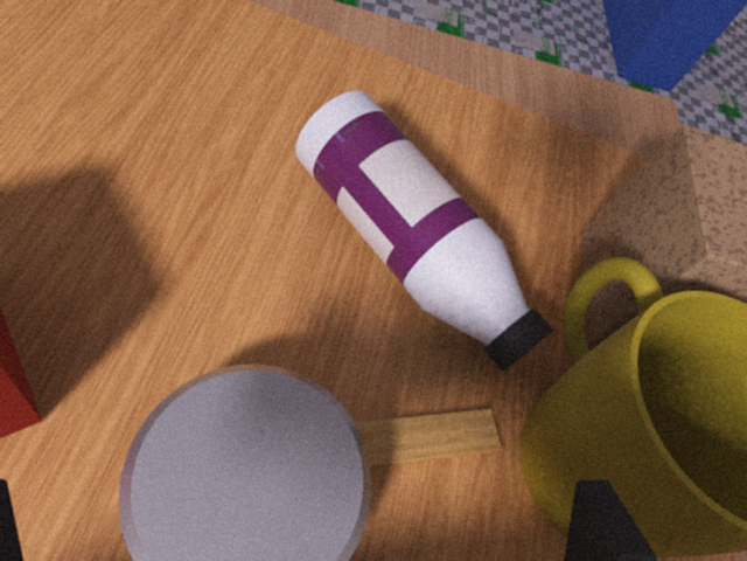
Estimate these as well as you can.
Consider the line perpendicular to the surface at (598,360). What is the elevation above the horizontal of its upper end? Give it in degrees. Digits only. 1
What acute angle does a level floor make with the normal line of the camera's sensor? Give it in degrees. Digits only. 56
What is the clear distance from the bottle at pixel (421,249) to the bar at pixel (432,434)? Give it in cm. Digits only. 2
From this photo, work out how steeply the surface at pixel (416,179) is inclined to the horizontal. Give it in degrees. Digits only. 5
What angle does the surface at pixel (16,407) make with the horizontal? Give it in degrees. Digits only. 90
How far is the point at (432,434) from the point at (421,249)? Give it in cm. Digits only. 8
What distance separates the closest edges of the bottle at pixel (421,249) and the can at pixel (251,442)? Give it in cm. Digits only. 7
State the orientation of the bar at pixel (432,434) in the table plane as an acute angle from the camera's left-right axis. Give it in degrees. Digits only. 10
